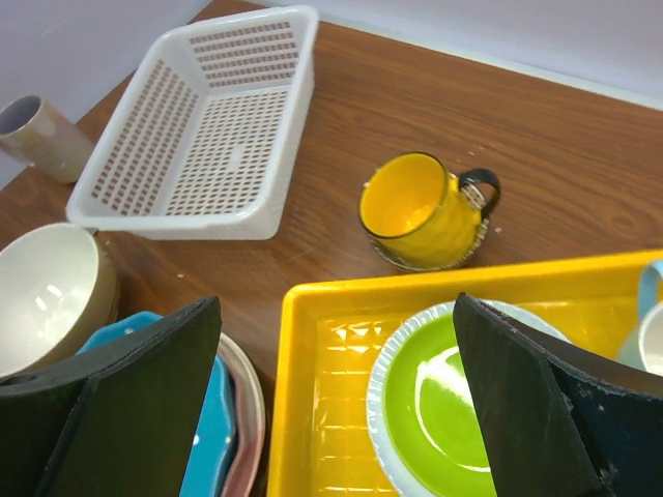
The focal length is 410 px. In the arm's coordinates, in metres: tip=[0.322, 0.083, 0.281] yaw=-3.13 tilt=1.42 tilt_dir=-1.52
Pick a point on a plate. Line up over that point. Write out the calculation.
Plate: at (425, 432)
Spot straight below the gripper: (402, 411)
Error right in the image ≈ 0.017 m
Error up in the image ≈ -0.016 m
Image right, in the arm's axes = (cos(yaw), sin(yaw)) = (cos(-3.13), sin(-3.13)) = (-1.000, -0.012)
Image up, in the arm's axes = (-sin(yaw), cos(yaw)) = (0.012, -1.000)
Move = error right × image right + error up × image up = 0.017 × (-1.000, -0.012) + (-0.016) × (0.012, -1.000) = (-0.017, 0.016) m
New position = tip + move = (0.322, 0.083) + (-0.017, 0.016) = (0.305, 0.099) m
Length of the move = √((-0.017)² + 0.016²) = 0.023 m
Lined up to begin with (within 0.02 m)? 0.023 ≥ 0.02, so no
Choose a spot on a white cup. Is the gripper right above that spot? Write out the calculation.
White cup: at (640, 352)
Spot straight below the gripper: (402, 411)
Error right in the image ≈ 0.161 m
Error up in the image ≈ 0.017 m
Image right, in the arm's axes = (cos(yaw), sin(yaw)) = (cos(-3.13), sin(-3.13)) = (-1.000, -0.012)
Image up, in the arm's axes = (-sin(yaw), cos(yaw)) = (0.012, -1.000)
Move = error right × image right + error up × image up = 0.161 × (-1.000, -0.012) + 0.017 × (0.012, -1.000) = (-0.161, -0.019) m
New position = tip + move = (0.322, 0.083) + (-0.161, -0.019) = (0.161, 0.064) m
Length of the move = √((-0.161)² + (-0.019)²) = 0.162 m
Lined up (within 0.02 m)? 0.162 ≥ 0.02, so no
